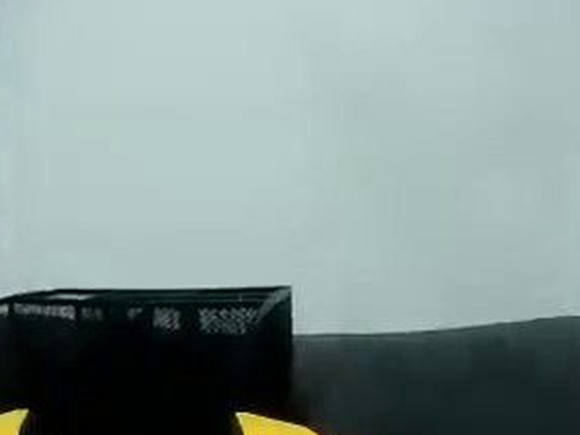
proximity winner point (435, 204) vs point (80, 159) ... Point (435, 204).
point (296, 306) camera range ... 62.6 cm.
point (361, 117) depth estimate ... 60.6 cm.
